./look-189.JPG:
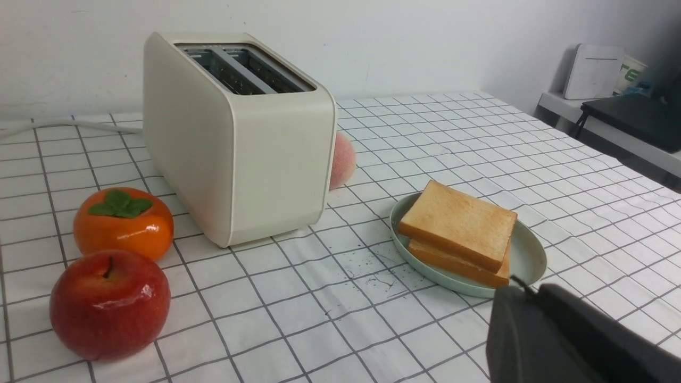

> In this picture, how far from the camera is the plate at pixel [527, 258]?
Around 577 mm.
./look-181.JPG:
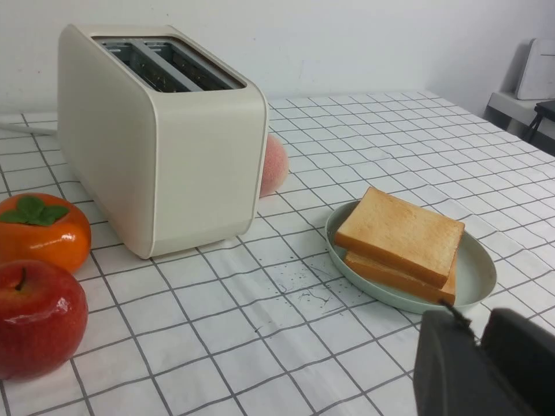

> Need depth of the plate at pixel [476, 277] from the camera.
Around 571 mm.
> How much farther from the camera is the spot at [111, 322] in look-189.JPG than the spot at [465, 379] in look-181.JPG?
247 mm.
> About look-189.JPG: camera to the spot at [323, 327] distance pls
Around 436 mm.
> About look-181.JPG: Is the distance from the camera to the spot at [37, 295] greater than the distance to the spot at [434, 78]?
No.
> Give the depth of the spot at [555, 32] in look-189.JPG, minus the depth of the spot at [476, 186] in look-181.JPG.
457 mm.
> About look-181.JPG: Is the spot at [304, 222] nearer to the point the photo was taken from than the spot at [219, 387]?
No.
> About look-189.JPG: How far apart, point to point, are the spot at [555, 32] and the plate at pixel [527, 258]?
Around 947 mm.
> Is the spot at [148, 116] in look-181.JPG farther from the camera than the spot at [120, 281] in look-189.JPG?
Yes.
